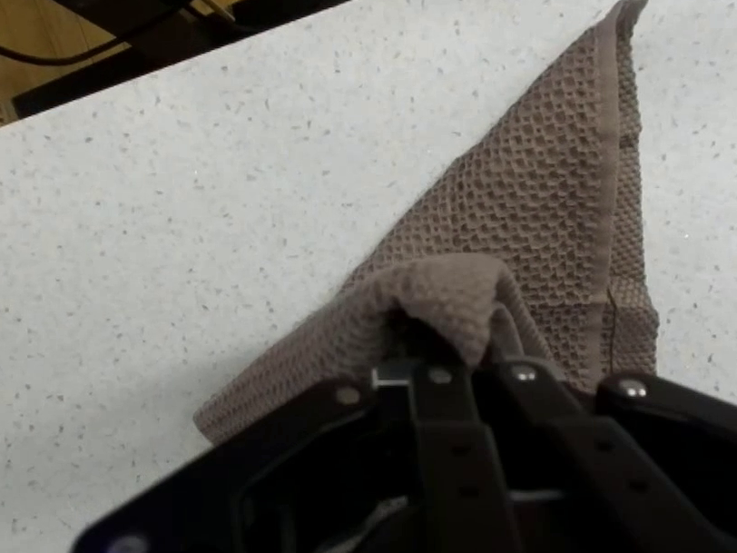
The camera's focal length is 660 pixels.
Input: Where along the depth axis is the spot at x=456, y=164, counting from the camera?
Output: Approx. 26.8 cm
Input: In this photo, does the spot at x=353, y=54 lie less than 70 cm from the point the shot was taken from? Write 1 for yes and 0 for no.
Output: 1
Input: If I'm looking through this camera, how far away is the spot at x=265, y=36?
Output: Approx. 27.1 cm
Input: distance from camera to the spot at x=709, y=386?
Output: Approx. 29.7 cm
